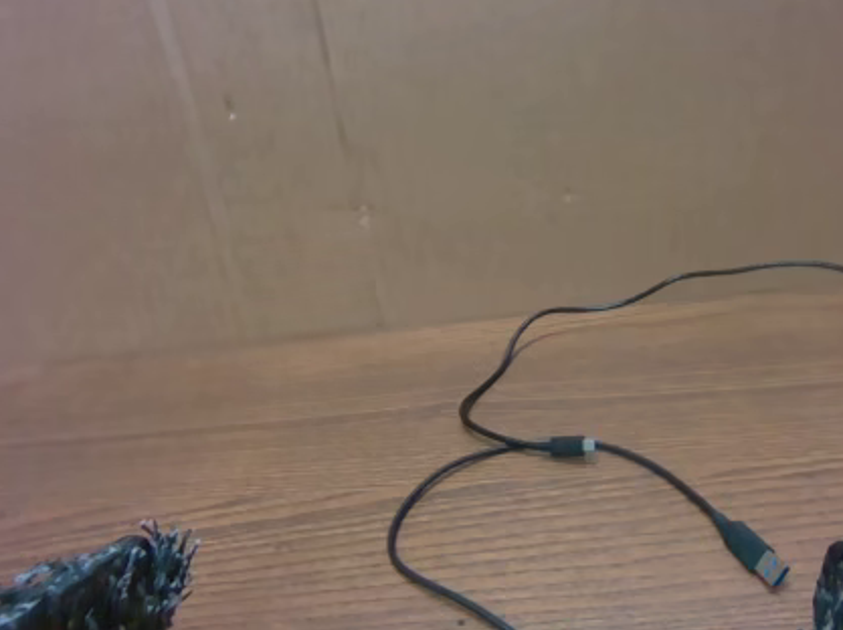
Measure the gap from the fingertips to the small connector @ column 751, row 548. (Unit: centimetres)
27.3 centimetres
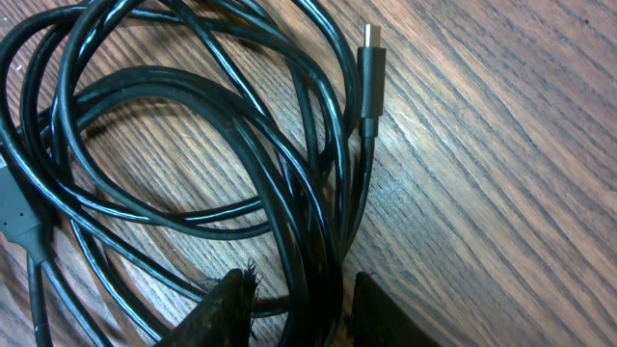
Measure the gap from the fingertips to the smooth black connector @ column 371, row 53. (Unit: centimetres)
7.8 centimetres
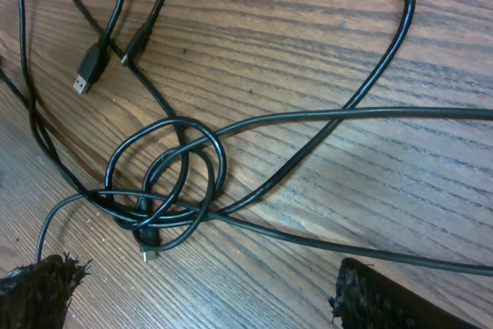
Measure the gap from the fingertips to the plug @ column 95, row 60. (Unit: centimetres)
19.7 centimetres
